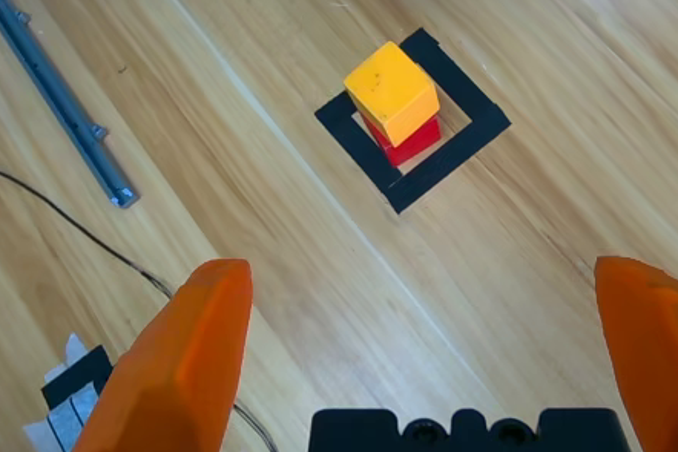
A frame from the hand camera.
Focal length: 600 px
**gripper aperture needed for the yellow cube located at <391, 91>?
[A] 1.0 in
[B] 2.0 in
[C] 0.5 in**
[B] 2.0 in

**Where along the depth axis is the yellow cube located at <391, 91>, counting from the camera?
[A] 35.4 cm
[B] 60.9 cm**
[A] 35.4 cm

